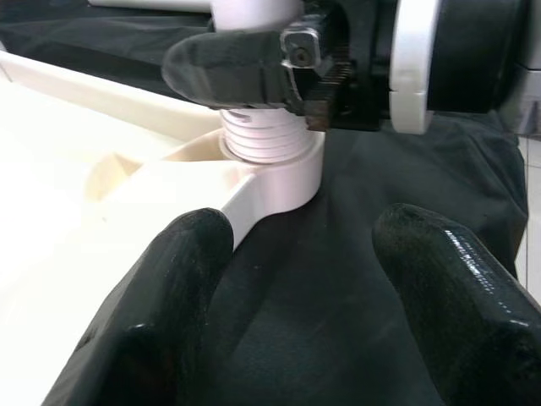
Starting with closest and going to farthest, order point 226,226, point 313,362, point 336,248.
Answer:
point 226,226, point 313,362, point 336,248

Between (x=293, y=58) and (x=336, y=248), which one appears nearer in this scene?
(x=293, y=58)

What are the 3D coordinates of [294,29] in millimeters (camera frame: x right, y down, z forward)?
(6, -50, 100)

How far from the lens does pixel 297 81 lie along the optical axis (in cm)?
11.0

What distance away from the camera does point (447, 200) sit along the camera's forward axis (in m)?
0.184

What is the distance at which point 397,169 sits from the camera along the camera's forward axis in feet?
0.666

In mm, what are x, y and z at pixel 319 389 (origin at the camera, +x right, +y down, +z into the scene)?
(16, 67, 122)

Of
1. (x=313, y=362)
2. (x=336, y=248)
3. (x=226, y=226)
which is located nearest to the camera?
(x=226, y=226)

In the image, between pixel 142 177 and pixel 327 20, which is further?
pixel 142 177

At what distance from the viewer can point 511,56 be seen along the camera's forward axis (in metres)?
0.092

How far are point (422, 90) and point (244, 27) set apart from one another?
0.208 feet

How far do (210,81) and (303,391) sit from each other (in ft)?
0.382

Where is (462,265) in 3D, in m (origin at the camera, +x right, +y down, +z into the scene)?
(0.036, 0.012, 0.066)

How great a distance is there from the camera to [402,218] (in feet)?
0.288

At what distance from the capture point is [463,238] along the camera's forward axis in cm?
7.1

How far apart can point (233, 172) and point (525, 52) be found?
0.119m

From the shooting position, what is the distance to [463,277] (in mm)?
64

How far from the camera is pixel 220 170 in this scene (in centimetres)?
17.0

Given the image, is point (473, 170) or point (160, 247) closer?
point (160, 247)

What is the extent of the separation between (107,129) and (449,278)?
8.73 inches

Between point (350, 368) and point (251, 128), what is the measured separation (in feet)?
0.340

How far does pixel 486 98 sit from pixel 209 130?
0.142m

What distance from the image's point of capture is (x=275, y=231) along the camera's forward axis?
17.7 centimetres
